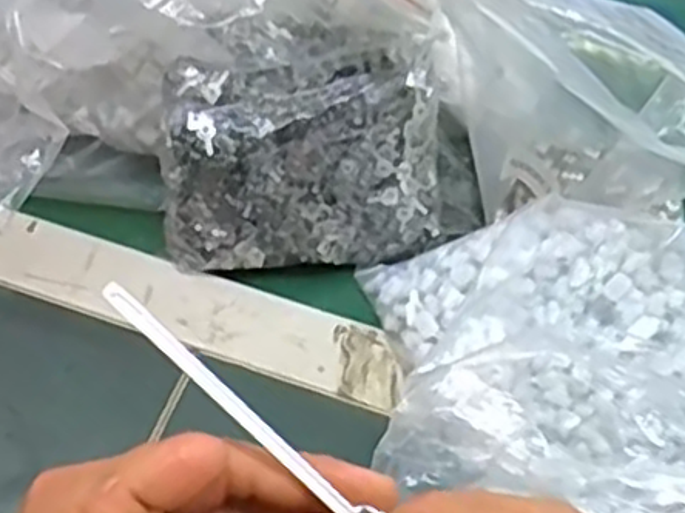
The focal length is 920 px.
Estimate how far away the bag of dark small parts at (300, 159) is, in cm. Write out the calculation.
Opposite edges: (159, 144), (469, 144)
Physical span ≈ 13.7 cm
Span in pixels = 469 - 159 = 310 px
Distance from the camera = focal length · physical span / span in pixels = 920 · 13.7 / 310 = 40.7 cm
